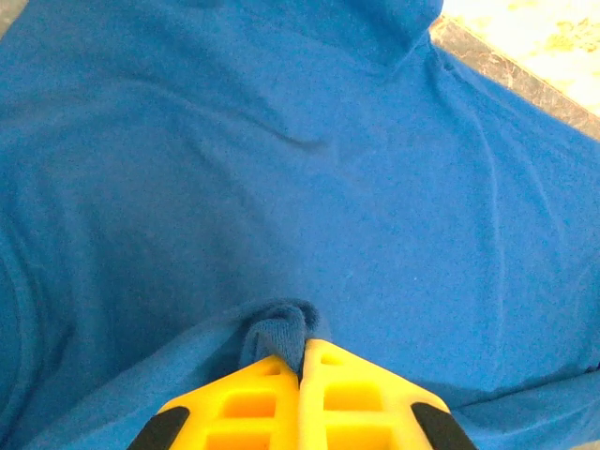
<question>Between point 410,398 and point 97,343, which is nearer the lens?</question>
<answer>point 410,398</answer>
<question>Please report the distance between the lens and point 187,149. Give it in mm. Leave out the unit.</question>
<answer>199</answer>
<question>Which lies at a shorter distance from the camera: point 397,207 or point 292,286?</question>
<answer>point 292,286</answer>
